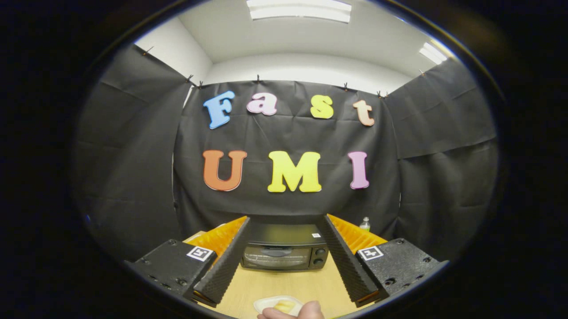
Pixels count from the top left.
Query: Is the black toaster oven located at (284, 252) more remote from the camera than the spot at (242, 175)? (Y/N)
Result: N.
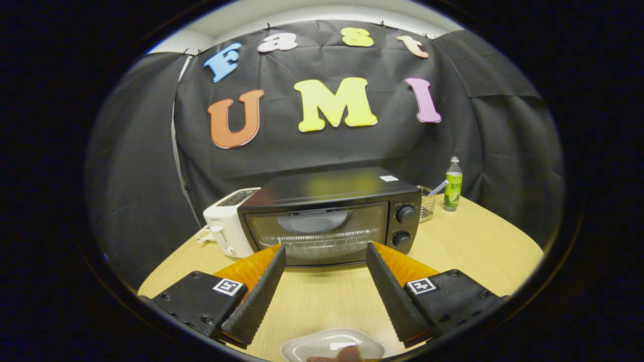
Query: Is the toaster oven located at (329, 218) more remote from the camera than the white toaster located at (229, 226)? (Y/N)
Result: N.
